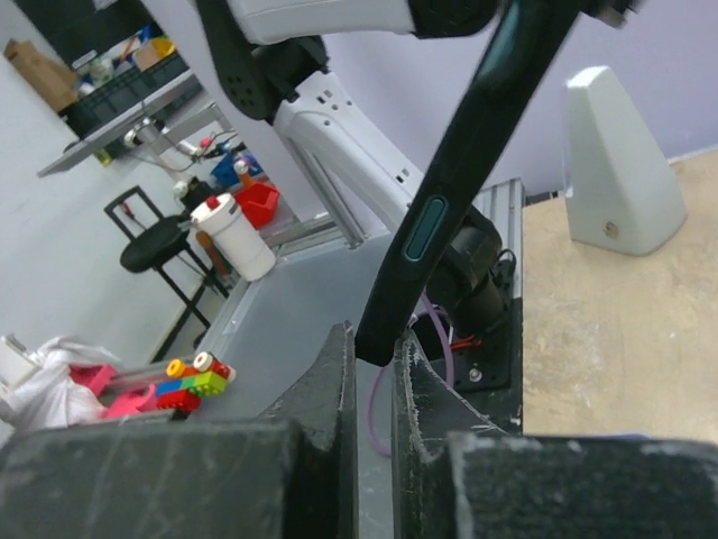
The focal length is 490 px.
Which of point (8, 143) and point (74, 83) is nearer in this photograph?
point (8, 143)

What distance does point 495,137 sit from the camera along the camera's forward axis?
95mm

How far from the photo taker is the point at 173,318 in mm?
2927

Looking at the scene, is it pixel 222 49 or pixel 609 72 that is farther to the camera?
pixel 609 72

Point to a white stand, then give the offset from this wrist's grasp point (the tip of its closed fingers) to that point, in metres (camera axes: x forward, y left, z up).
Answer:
(615, 168), offset (0.341, -0.259, 0.132)

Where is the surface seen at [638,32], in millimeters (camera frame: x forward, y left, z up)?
(590, -350, 296)

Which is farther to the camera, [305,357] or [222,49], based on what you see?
[305,357]

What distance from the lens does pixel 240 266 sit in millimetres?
946

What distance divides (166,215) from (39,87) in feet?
2.917

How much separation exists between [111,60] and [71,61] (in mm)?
2397

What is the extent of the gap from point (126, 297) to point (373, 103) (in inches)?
95.10

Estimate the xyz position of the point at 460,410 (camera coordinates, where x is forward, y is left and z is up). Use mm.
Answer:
(83, -18, -24)

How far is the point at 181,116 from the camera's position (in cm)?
109.2

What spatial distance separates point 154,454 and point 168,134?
120.5 centimetres

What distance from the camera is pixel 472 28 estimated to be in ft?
0.907

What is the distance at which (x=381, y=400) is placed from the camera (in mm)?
88

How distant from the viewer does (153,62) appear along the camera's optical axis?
3278 mm

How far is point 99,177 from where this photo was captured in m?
2.769
